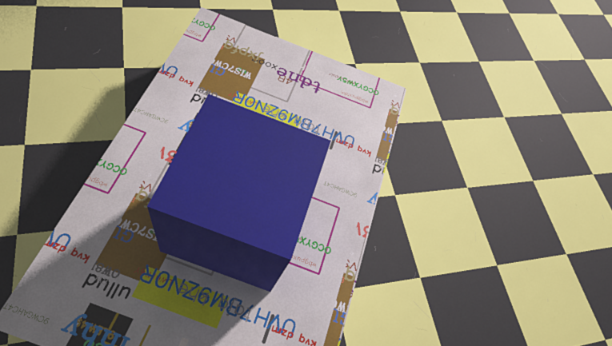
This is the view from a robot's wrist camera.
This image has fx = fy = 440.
Q: Checking: how far is the book at column 178, row 303 from my camera right now?
(A) 5 centimeters (B) 10 centimeters (C) 19 centimeters (D) 3 centimeters
A: C
Q: Checking: how far is the surface at column 487, row 307 from my camera right now?
(A) 9 centimeters (B) 6 centimeters (C) 15 centimeters (D) 25 centimeters
A: D
Q: Checking: how far is the cube at column 238, row 192 from my camera right now?
(A) 7 centimeters (B) 3 centimeters (C) 34 centimeters (D) 16 centimeters
A: D
Q: Checking: how far is the surface at column 338, row 304 from my camera right now?
(A) 32 centimeters (B) 20 centimeters
A: B
